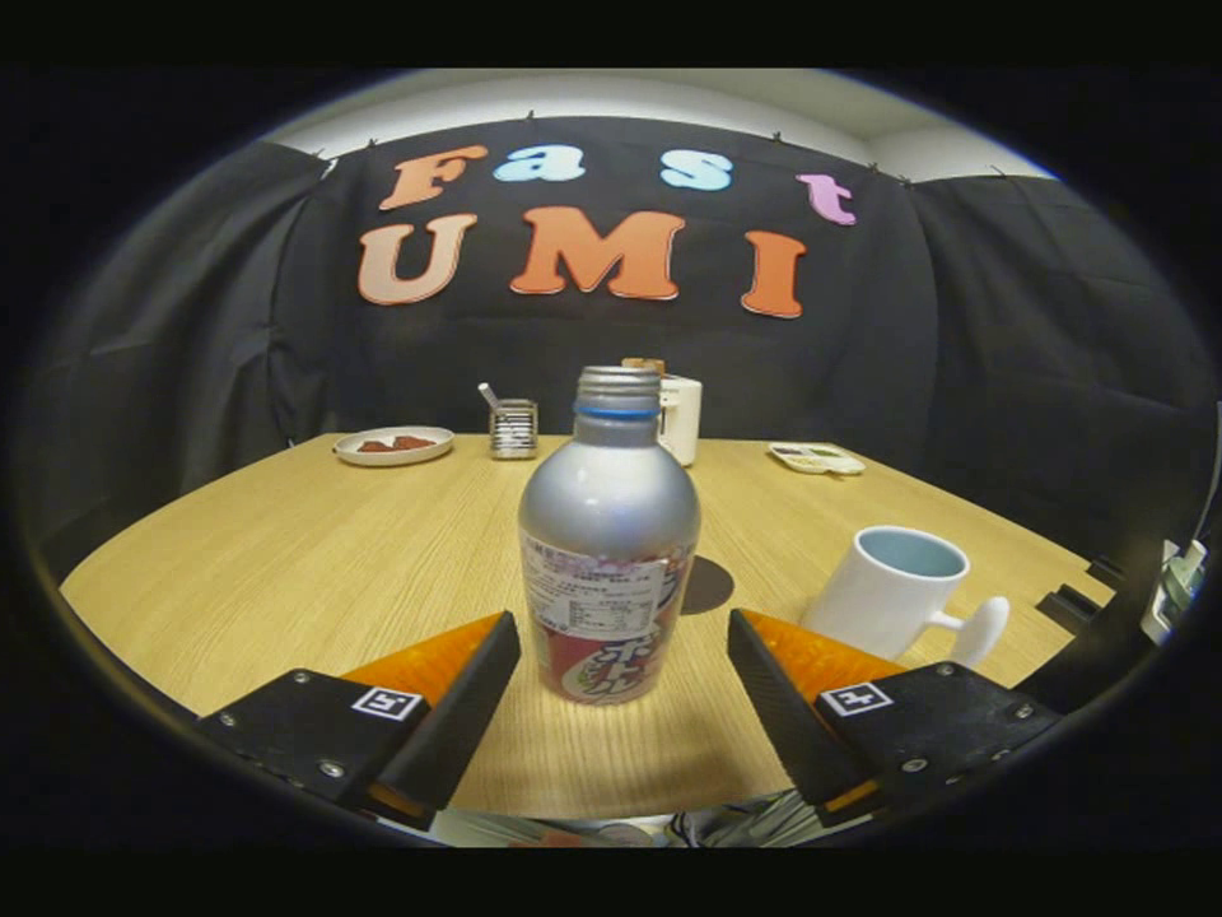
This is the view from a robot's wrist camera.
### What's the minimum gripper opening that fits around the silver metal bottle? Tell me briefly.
Looks like 6.1 centimeters.

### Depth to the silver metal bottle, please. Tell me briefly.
Looks like 12.9 centimeters.

